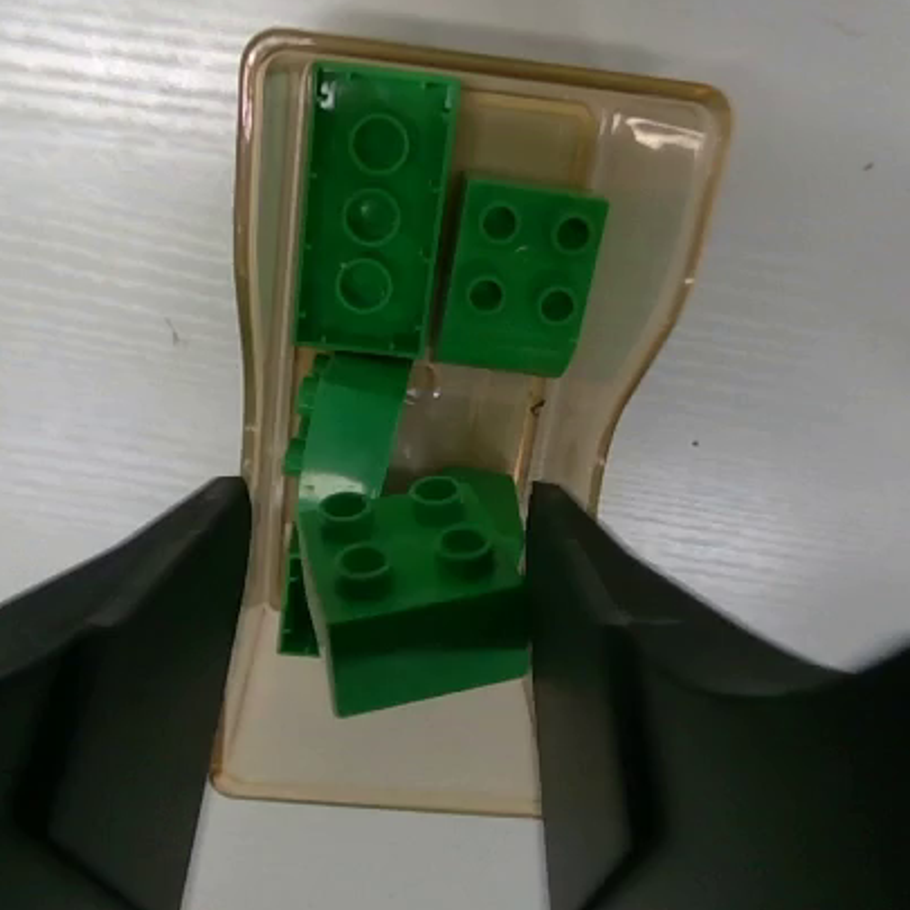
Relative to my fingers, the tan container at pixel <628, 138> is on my right.
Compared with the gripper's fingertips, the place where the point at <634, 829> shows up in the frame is lower.
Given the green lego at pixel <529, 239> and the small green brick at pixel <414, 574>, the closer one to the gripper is the small green brick.
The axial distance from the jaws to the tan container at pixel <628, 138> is 93 millimetres.
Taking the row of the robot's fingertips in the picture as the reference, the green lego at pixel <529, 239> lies above it.
